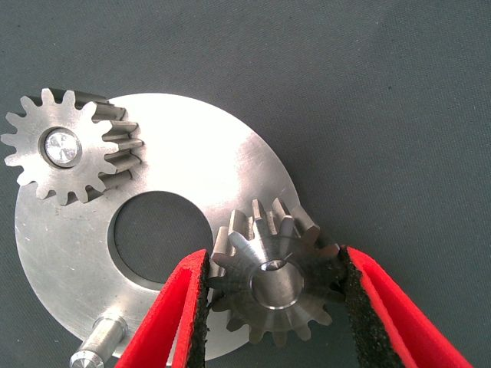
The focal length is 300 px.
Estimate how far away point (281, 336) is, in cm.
9.1
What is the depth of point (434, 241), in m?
0.150
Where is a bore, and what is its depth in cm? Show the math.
Pixel: (61, 148)
Opposite edges: (55, 164), (67, 130)
Apparent size = sqrt((67 - 55)^2 + (164 - 130)^2) = 36 px
Real size: about 1.3 cm
Distance = focal length * real size / apparent size = 300 * 1.3 / 36 = 10.8 cm
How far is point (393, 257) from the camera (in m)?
0.152
